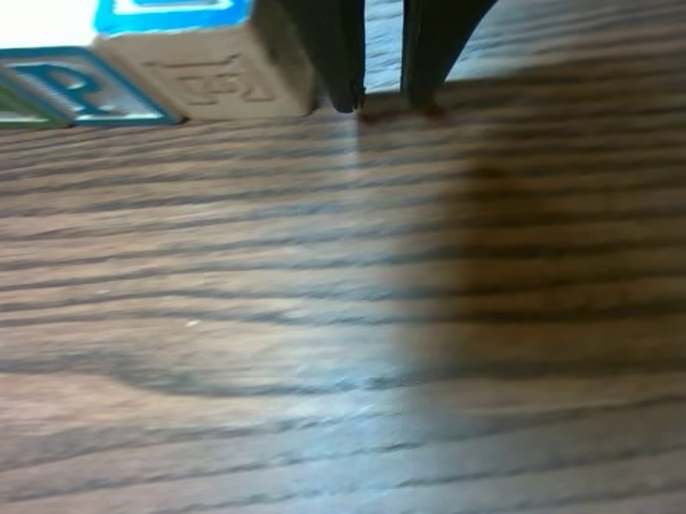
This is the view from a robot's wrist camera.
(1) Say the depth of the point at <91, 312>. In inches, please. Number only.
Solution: 4.3
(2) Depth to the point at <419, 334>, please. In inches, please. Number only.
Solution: 3.5
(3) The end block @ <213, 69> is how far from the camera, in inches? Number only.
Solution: 3.6
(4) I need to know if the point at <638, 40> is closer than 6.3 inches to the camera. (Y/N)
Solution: Y
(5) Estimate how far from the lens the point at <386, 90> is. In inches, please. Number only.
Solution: 4.0
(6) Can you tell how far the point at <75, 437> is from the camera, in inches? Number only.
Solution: 4.1
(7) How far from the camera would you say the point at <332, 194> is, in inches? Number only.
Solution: 3.9
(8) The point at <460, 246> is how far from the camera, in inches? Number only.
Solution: 3.6
